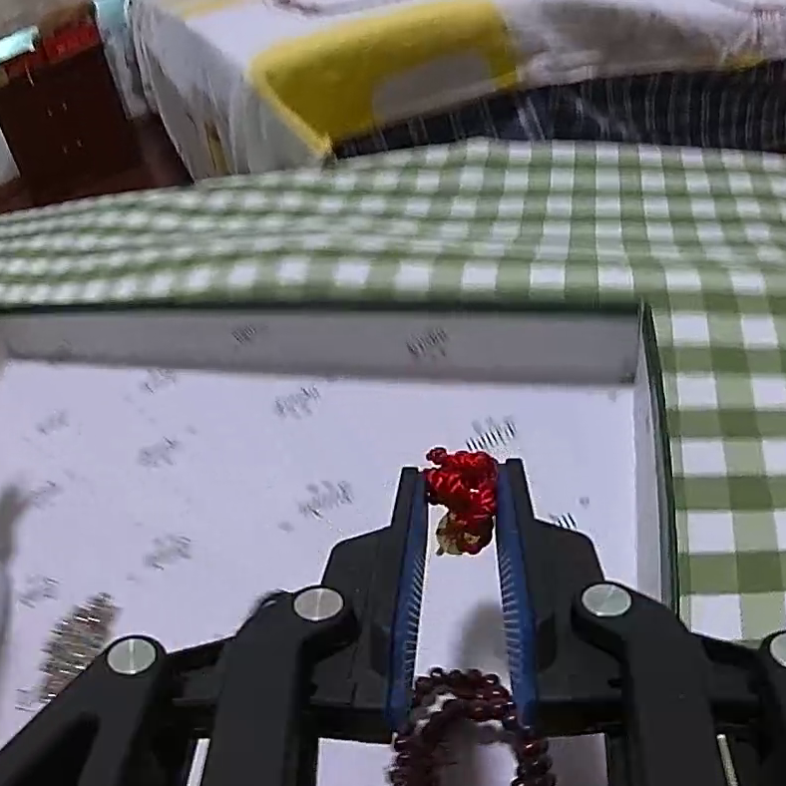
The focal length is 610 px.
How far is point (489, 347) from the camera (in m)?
0.216
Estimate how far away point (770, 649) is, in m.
0.062
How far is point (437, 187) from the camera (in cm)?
37.9
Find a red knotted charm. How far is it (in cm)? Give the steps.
Position in the image: (464, 481)
Edges: (460, 452), (460, 554)
Size in the image = 554 - 452 = 102 px
Actual size ~ 2.0 cm
Distance from the camera = focal length * actual size / size in the image = 610 * 2.0 / 102 = 12.0 cm
